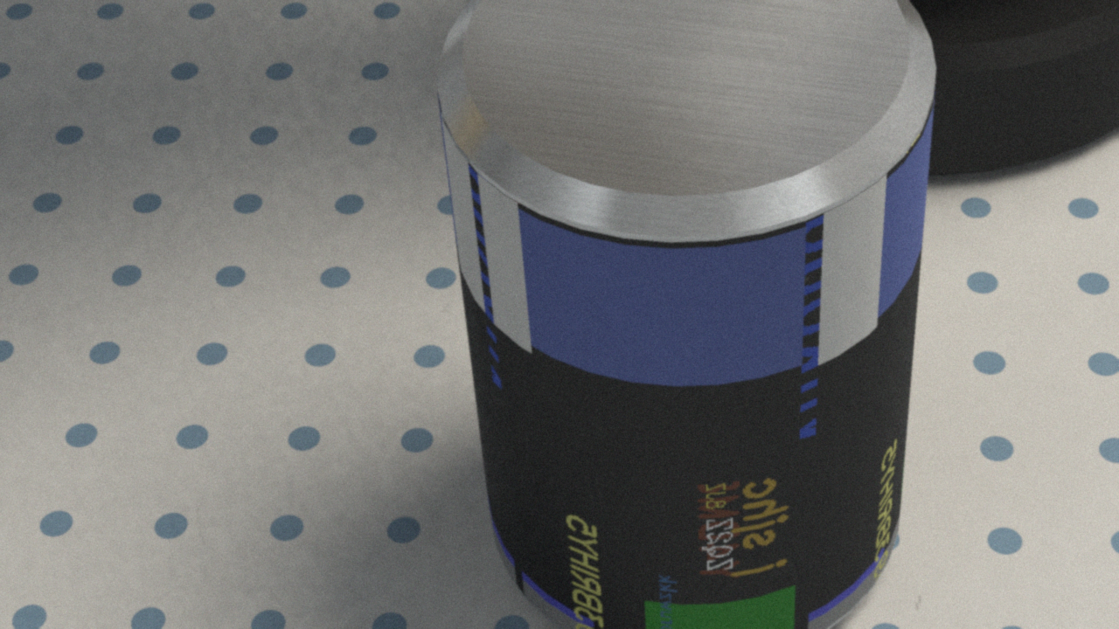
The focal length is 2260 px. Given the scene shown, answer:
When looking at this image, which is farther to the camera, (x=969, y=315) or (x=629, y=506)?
(x=969, y=315)

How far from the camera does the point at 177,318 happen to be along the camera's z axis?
45.5 cm

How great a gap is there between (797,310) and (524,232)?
41 millimetres

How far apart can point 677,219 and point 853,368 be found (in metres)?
0.048

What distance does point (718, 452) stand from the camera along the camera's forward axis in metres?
0.343

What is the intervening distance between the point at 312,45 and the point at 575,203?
8.37 inches

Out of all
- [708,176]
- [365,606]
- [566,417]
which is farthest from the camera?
[365,606]

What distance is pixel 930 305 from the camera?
445 millimetres

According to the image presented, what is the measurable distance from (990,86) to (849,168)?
144 millimetres

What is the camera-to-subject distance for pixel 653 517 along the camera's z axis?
356 millimetres

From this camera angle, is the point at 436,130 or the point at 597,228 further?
the point at 436,130

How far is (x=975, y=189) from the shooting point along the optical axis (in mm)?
468

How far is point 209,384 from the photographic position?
1.448ft

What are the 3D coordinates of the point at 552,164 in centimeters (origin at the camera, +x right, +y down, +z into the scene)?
(-0.1, -2.1, 31.6)

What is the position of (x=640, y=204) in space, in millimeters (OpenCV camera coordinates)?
(11, -15, 311)

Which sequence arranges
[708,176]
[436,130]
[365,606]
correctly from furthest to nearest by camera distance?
[436,130], [365,606], [708,176]

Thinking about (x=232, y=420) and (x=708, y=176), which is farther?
(x=232, y=420)

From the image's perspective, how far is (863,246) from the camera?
324 millimetres

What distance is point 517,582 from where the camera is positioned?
395 mm

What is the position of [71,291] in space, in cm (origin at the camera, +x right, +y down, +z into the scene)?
(-10.0, -0.5, 46.2)

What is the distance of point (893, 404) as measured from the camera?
14.25 inches

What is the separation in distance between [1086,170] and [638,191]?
0.613ft

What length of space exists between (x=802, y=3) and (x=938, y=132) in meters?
0.126
